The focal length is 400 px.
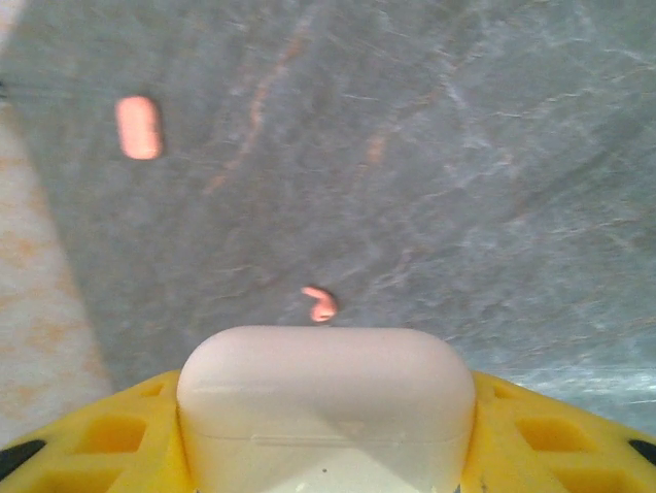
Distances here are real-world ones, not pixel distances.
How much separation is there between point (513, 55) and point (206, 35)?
9.79 inches

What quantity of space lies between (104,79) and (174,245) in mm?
199

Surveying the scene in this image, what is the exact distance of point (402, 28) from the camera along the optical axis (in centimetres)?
24.3

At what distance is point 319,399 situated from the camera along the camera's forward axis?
0.234 feet

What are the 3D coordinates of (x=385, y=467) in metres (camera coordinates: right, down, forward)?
(0.011, 0.041, 0.075)

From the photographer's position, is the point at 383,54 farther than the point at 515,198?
Yes

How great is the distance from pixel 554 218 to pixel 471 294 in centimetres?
6.8

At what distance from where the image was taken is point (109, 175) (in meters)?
0.475

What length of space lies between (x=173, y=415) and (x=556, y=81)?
0.228 meters

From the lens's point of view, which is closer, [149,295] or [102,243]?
[149,295]

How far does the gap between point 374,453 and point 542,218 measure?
19.4 centimetres

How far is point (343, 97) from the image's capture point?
0.277 m

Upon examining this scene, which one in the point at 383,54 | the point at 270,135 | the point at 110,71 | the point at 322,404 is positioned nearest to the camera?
the point at 322,404

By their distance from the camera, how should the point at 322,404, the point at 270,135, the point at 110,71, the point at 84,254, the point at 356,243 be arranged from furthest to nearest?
the point at 84,254 > the point at 110,71 > the point at 270,135 > the point at 356,243 > the point at 322,404

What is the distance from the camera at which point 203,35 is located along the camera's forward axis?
13.35 inches

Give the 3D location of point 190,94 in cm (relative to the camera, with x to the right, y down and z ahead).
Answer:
(-12.5, -13.8, 36.5)

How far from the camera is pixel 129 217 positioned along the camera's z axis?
0.472 metres

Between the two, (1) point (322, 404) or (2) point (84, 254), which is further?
(2) point (84, 254)

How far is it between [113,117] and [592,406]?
19.82 inches

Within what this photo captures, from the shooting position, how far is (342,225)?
30.1 centimetres

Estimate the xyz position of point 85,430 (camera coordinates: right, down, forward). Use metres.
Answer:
(-0.040, 0.030, 0.067)

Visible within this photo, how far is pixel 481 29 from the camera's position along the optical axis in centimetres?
21.9

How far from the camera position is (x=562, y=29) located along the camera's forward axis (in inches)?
7.78
